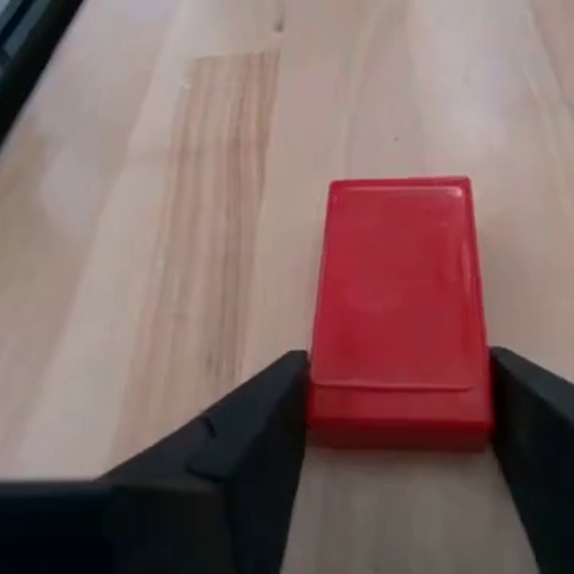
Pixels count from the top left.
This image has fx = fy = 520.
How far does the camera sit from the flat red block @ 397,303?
0.101 m
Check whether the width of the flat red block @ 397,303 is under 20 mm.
no
